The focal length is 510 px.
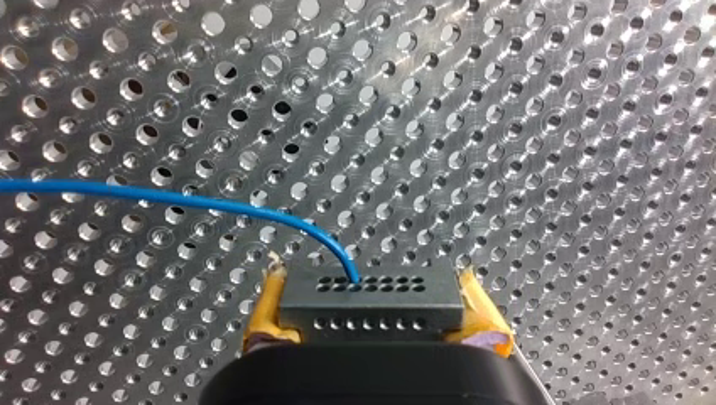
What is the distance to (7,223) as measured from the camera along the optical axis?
0.233 metres

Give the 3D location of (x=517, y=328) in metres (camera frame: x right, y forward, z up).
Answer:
(0.095, 0.309, -0.068)

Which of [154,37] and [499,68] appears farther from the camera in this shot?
[499,68]

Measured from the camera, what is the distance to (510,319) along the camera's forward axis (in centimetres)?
30.6

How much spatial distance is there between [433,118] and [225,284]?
135mm

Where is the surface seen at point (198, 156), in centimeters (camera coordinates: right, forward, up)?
(-7.4, 23.3, 2.8)

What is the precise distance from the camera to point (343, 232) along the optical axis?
26.2 centimetres

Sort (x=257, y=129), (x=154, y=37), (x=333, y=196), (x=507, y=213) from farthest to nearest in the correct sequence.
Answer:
(x=507, y=213), (x=333, y=196), (x=257, y=129), (x=154, y=37)

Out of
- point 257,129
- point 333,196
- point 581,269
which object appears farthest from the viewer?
point 581,269

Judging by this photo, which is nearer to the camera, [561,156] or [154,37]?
[154,37]

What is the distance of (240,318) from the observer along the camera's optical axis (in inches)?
10.82

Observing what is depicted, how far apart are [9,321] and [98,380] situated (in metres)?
0.055

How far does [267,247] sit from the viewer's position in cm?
25.9

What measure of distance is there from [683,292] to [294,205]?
25.3 centimetres

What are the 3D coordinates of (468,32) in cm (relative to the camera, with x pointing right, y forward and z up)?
(4.9, 22.9, 8.3)

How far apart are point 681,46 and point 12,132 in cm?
30.9

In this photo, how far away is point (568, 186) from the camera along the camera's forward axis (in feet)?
0.891

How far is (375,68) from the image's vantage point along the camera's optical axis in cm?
22.9

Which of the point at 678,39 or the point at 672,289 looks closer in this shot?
the point at 678,39

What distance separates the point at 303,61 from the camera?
0.223 m

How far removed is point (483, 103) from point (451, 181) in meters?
0.041

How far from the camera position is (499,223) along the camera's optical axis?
0.908 ft

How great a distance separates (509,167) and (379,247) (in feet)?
0.258
